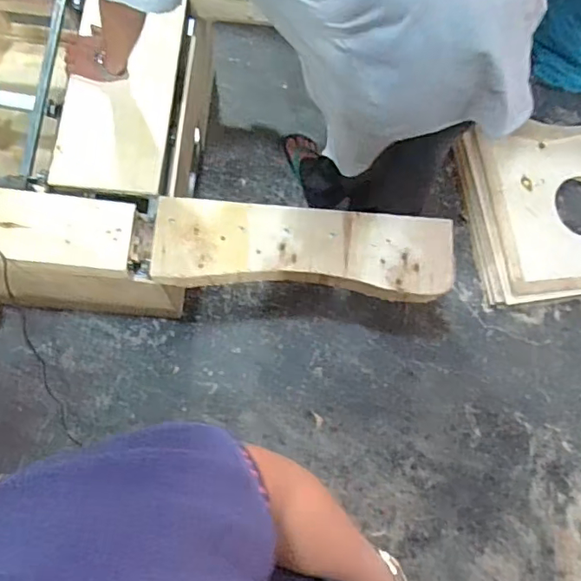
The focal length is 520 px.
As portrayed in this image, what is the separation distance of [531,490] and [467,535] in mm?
197

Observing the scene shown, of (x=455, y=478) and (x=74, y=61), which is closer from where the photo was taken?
(x=74, y=61)

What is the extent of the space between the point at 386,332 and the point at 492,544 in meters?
0.572

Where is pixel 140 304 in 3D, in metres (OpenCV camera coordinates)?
(-0.349, 0.033, 1.217)

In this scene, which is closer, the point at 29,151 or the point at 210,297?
the point at 29,151

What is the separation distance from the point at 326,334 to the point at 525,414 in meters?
0.553

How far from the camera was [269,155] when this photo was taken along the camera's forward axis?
1467mm

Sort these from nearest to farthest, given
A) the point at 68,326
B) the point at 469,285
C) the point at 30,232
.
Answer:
the point at 30,232 → the point at 68,326 → the point at 469,285

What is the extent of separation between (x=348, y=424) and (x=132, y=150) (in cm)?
82.9

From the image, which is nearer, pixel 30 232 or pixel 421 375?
pixel 30 232

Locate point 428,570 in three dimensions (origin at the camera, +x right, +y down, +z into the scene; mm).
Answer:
(328, 664, 1245)

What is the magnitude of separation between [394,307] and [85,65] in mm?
910

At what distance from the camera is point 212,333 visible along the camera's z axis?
134.5 cm

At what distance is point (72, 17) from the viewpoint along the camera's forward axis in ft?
3.659

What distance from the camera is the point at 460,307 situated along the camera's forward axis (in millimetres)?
1421

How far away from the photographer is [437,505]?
129.2 cm

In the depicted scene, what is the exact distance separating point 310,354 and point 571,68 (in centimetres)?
112.4

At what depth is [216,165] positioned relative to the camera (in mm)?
1447

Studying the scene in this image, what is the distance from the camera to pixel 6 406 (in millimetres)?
1259

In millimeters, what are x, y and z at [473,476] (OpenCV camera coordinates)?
(459, 466, 1313)

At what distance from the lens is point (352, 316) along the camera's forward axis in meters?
1.401

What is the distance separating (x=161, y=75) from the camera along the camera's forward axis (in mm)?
1049

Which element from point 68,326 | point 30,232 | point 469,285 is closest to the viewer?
point 30,232
